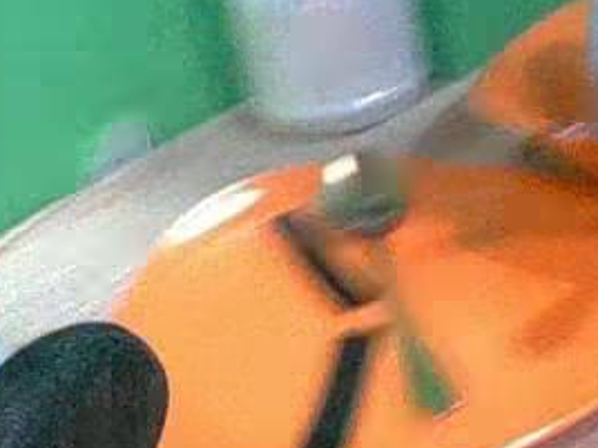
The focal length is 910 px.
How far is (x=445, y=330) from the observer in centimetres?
31.4

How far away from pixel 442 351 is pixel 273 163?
0.202 meters

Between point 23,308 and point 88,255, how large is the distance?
4.3 cm

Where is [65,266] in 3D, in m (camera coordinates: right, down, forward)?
(-0.107, 0.020, 0.427)

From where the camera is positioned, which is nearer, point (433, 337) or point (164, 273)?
point (433, 337)

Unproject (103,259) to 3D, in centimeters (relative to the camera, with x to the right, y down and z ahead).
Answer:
(-8.9, 1.7, 42.2)

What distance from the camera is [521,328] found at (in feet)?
1.000

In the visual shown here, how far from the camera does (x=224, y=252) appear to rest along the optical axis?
15.19 inches

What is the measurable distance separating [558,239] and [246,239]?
0.132 metres

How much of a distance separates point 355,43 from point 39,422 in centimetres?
43.6

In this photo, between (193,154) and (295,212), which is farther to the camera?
(193,154)

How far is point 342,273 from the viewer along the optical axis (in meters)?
0.362

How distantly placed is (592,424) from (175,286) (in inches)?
6.84

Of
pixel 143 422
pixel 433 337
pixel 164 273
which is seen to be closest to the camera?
pixel 143 422

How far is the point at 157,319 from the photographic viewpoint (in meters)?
0.344

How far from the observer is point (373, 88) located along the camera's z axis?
1.649ft

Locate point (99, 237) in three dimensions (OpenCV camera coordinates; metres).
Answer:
(-0.095, 0.007, 0.444)

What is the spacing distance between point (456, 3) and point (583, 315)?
0.271m

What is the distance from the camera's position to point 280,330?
335 mm

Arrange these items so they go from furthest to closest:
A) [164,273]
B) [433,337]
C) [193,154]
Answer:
[193,154] > [164,273] > [433,337]

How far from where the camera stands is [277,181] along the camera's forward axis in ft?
1.373

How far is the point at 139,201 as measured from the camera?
470 millimetres
